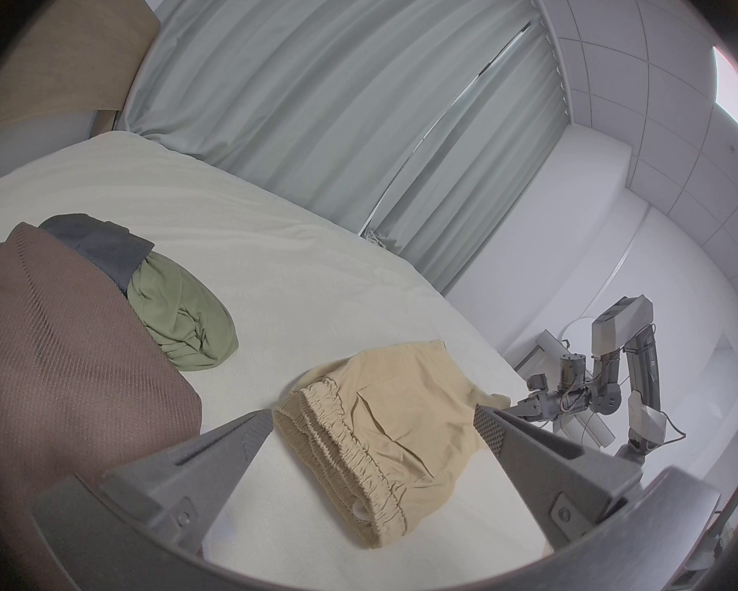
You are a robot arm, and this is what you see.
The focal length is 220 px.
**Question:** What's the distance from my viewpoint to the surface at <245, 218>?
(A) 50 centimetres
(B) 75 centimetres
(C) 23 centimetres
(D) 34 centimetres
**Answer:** (A) 50 centimetres

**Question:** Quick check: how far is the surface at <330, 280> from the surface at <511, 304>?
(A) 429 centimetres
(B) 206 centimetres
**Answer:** (B) 206 centimetres

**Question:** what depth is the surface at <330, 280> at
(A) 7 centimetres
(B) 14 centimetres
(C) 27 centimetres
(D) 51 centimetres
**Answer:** (D) 51 centimetres

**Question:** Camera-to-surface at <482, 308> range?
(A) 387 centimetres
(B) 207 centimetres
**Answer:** (B) 207 centimetres

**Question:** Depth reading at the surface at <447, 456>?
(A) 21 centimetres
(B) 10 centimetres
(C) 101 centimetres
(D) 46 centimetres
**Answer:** (A) 21 centimetres

